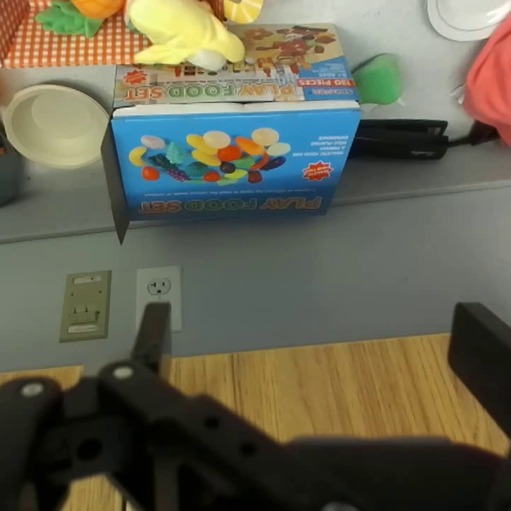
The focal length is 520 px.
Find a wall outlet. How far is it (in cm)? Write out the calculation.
Location: (157, 279)
Edges: (136, 298), (180, 298)
Size in the image = 180 - 136 = 44 px
True size ~ 6.5 cm
Distance = focal length * true size / size in the image = 520 * 6.5 / 44 = 76.8 cm
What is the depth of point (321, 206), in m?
0.715
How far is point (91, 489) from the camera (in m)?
0.281
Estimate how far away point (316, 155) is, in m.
0.620
